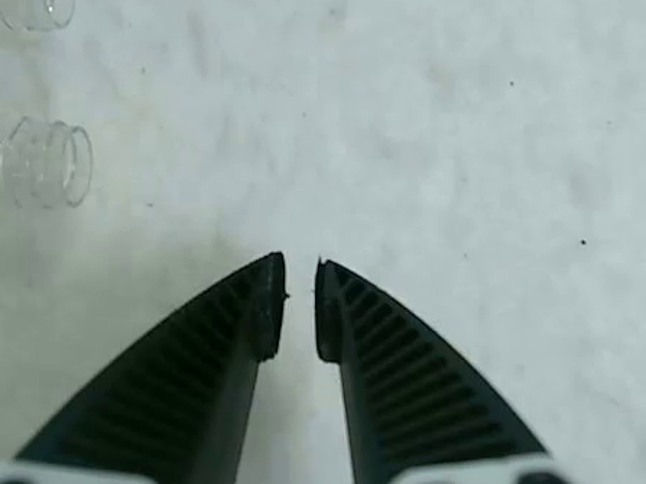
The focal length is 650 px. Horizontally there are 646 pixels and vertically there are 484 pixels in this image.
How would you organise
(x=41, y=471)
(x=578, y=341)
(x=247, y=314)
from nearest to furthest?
(x=41, y=471) → (x=247, y=314) → (x=578, y=341)

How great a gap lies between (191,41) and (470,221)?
3.39 inches

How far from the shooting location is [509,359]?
15.3 cm

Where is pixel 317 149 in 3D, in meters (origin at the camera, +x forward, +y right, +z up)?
(0.163, -0.001, 0.023)

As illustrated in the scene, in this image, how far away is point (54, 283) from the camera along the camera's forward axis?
15.7 centimetres

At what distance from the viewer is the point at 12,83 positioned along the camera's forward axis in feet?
0.548

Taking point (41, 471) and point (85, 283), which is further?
point (85, 283)

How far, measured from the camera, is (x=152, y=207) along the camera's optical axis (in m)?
0.160

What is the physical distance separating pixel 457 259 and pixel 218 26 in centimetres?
8.7

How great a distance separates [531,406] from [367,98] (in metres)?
0.084

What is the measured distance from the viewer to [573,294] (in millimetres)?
155

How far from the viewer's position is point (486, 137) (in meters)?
0.164

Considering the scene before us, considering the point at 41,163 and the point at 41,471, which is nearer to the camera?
the point at 41,471

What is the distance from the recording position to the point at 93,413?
0.093 m

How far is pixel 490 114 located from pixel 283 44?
2.24 inches

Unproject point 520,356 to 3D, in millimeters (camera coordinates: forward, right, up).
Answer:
(153, 46, -26)

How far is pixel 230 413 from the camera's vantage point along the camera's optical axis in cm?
10.7

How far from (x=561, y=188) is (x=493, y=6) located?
5.3cm

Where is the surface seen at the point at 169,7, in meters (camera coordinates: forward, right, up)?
(0.172, -0.041, 0.063)

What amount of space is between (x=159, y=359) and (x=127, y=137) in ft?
0.254

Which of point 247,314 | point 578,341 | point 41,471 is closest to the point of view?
point 41,471

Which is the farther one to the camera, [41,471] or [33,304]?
[33,304]

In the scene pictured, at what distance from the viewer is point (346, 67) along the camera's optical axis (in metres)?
0.168
